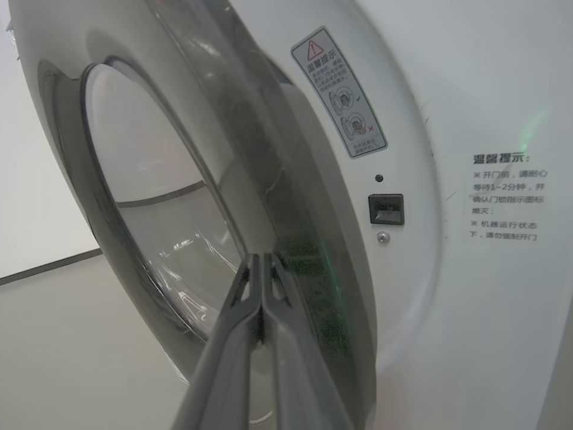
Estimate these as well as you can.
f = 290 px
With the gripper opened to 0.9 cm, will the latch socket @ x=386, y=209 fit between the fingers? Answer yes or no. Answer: No.
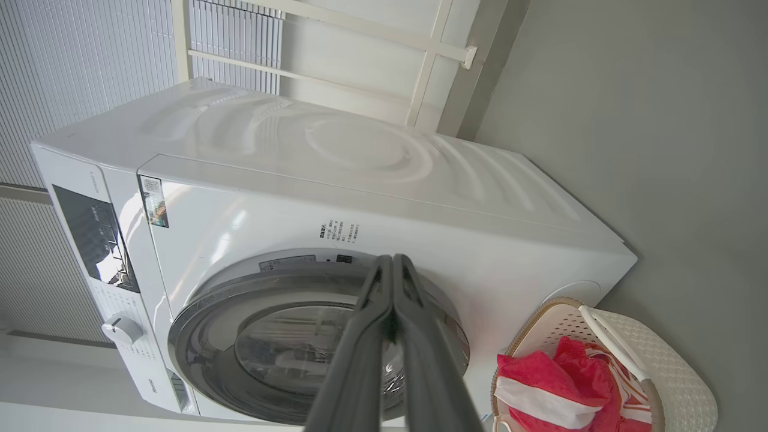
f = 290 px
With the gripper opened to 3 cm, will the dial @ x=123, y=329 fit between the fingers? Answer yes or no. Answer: No.
